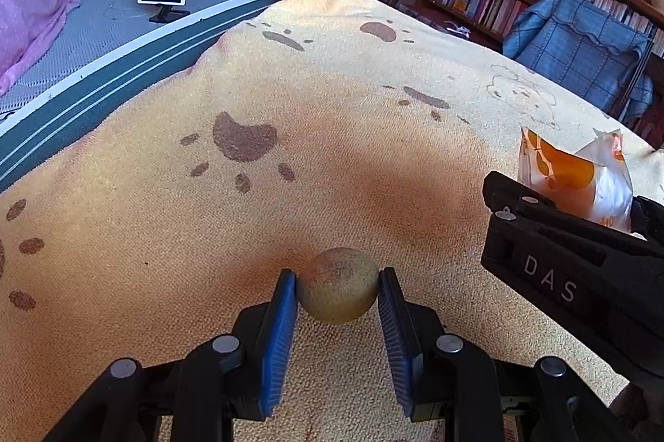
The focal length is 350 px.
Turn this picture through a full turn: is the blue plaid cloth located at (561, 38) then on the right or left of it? right
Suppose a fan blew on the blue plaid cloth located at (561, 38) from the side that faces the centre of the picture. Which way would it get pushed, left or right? right
